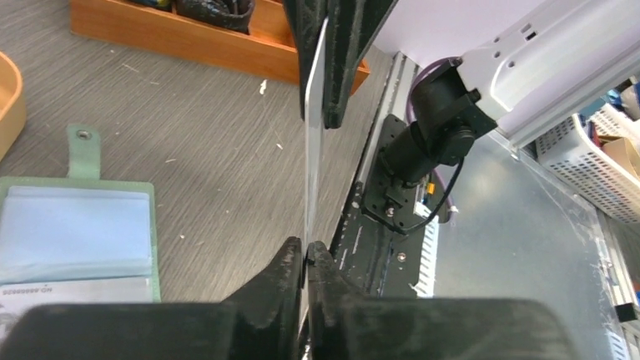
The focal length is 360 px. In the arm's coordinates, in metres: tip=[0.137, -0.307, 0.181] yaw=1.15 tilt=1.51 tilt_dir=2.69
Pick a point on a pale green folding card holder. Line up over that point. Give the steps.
Pale green folding card holder: at (44, 258)
Spot straight below the gripper: (203, 342)
Offset right in the image ~ -0.117 m
Offset up in the image ~ 0.036 m
Image right, in the arm's axes = (cos(yaw), sin(yaw)) = (cos(1.15), sin(1.15)) = (0.408, 0.913)
Image up, in the arm's axes = (-sin(yaw), cos(yaw)) = (-0.913, 0.408)
Move = offset right * image right + offset up * image up = -0.117 * (0.408, 0.913) + 0.036 * (-0.913, 0.408) = (-0.081, -0.092) m
Target = tip + move = (0.137, -0.307) + (-0.081, -0.092) = (0.056, -0.399) m
Distance to move = sqrt((-0.081)**2 + (-0.092)**2) = 0.123 m
Lined up already (within 0.02 m)? 0.123 >= 0.02, so no
